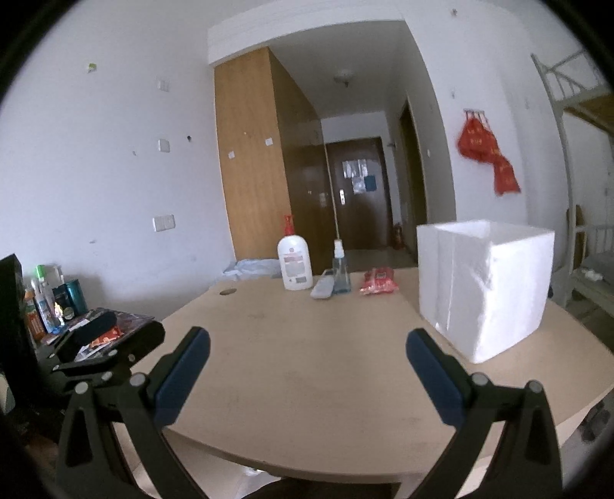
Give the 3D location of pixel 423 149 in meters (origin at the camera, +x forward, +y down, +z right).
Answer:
(1.903, -1.086, 1.121)

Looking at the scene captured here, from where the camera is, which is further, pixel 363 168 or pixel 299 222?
pixel 363 168

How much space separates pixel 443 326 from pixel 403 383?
0.117m

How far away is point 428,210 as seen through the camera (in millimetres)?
2127

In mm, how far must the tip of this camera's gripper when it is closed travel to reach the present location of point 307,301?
415

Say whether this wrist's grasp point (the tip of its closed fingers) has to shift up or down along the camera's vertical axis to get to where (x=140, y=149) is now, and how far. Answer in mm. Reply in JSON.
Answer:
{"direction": "up", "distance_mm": 695}

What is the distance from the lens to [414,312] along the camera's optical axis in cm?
40.1

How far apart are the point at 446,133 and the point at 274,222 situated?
1508 millimetres

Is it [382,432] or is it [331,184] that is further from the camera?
[331,184]

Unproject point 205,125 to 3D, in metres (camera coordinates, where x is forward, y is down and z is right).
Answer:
(1.599, -1.139, -0.853)

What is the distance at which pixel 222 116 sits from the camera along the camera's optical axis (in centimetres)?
170.9

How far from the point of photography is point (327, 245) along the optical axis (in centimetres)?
323.8

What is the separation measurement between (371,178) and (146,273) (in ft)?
12.287

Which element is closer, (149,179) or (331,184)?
(149,179)

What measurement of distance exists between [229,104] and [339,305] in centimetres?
203.7

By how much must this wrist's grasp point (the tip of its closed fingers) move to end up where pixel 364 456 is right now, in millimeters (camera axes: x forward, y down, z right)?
(25, 142, 51)

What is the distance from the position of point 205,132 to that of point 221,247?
0.994 meters

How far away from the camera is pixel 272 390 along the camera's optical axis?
26.9 cm

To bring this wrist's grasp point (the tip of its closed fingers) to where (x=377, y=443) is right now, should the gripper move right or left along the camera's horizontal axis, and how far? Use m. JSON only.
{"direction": "right", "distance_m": 0.065}

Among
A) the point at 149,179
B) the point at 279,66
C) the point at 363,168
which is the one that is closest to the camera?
the point at 149,179

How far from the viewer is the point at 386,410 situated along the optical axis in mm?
207

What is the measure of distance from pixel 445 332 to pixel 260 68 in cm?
225.3

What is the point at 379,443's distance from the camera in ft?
0.548

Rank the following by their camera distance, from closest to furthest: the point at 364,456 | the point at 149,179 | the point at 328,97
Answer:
the point at 364,456, the point at 149,179, the point at 328,97

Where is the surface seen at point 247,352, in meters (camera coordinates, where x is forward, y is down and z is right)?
(0.365, 0.152, -0.100)

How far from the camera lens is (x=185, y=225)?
1.438 m

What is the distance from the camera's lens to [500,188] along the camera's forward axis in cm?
121.6
